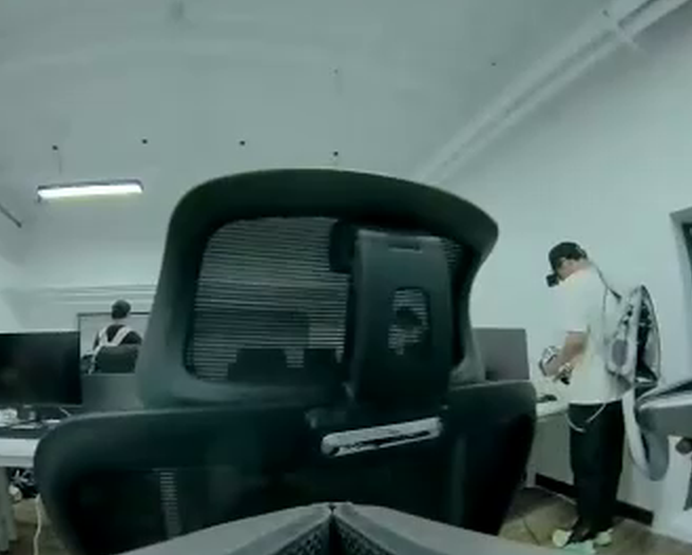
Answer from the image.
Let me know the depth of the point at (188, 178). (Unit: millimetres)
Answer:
approximately 3986 mm
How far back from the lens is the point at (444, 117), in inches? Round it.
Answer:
approximately 130 in
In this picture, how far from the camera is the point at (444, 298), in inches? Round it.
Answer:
approximately 8 in
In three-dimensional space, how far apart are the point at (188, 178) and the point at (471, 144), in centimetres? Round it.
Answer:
approximately 337 cm
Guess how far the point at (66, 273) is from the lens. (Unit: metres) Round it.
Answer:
approximately 3.73 m
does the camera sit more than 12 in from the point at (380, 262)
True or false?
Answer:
false
